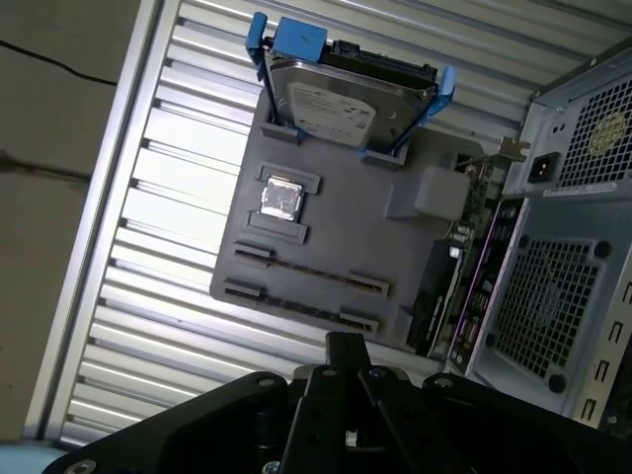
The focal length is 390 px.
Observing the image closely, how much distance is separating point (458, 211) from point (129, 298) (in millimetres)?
309

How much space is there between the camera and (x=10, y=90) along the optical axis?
1.14m

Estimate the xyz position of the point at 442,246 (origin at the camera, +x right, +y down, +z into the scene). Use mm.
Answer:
(100, 4, 310)

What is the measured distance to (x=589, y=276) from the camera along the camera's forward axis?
0.23 metres

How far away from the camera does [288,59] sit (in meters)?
0.22

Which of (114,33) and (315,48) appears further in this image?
(114,33)

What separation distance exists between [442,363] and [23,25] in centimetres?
144.0

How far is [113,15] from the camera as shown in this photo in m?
1.12

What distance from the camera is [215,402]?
99 millimetres

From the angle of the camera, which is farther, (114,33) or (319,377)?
(114,33)

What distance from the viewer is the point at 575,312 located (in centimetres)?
22.9

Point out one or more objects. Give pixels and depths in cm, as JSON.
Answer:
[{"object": "flat grey plastic holder tray", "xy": [346, 232], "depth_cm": 36.3}]

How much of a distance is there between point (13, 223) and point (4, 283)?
0.19 m

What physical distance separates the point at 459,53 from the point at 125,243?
1.191 feet

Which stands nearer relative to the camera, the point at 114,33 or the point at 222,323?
the point at 222,323

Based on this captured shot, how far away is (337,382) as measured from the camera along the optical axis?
0.11 metres

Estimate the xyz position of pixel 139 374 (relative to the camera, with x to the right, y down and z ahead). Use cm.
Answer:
(-17.3, 13.0, 37.8)

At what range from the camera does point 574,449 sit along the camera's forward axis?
0.08 metres
